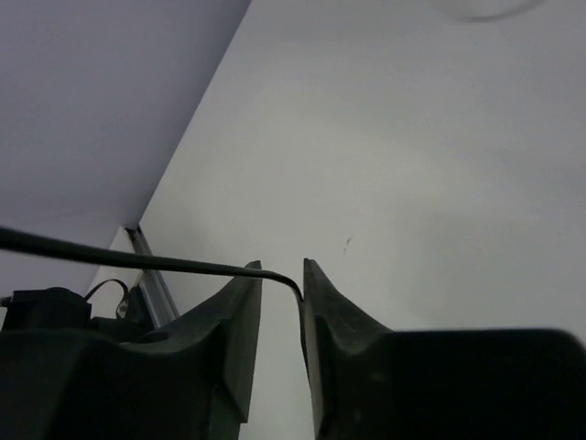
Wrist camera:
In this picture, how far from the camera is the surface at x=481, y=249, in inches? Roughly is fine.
roughly 8 in
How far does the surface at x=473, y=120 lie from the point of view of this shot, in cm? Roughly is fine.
roughly 23 cm
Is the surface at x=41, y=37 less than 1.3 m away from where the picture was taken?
yes
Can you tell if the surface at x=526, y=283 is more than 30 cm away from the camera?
no
